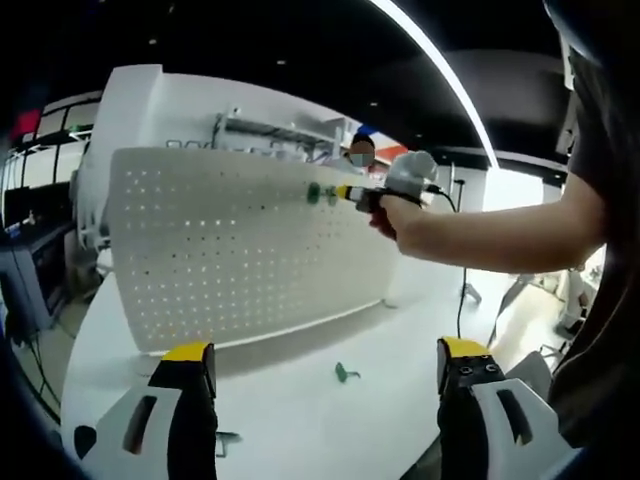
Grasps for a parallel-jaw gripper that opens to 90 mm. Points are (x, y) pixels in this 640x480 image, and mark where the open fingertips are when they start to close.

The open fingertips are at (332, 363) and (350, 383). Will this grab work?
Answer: Yes

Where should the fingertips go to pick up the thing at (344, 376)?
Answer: [[330, 361], [353, 386]]

